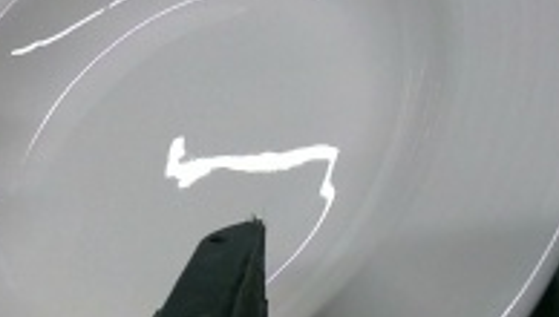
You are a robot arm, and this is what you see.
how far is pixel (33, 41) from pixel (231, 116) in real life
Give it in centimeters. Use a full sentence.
A string stretched from pixel (231, 116) to pixel (33, 41) would measure 7.6 centimetres.
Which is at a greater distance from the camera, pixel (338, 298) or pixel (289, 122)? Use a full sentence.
Between pixel (338, 298) and pixel (289, 122), the more distant from the lens is pixel (289, 122).
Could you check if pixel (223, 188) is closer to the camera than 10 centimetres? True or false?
false
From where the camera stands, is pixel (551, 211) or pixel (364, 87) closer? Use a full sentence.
In the comparison between pixel (551, 211) and pixel (364, 87), the closer to the camera is pixel (551, 211).
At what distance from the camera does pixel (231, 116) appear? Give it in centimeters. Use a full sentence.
The depth at pixel (231, 116) is 16.8 centimetres.
